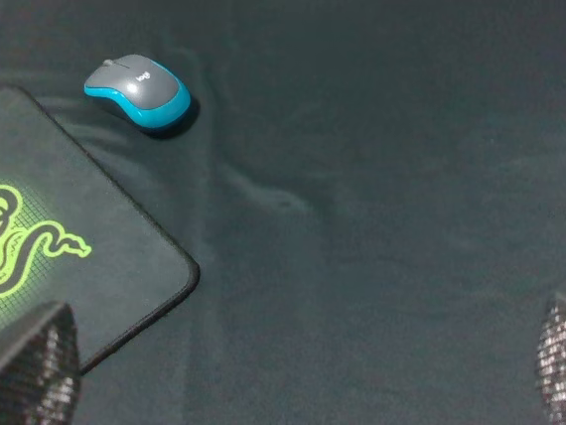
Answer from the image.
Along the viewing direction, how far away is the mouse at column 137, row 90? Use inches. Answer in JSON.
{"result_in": 18.3}
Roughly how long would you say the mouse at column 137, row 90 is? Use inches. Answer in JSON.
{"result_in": 3.2}
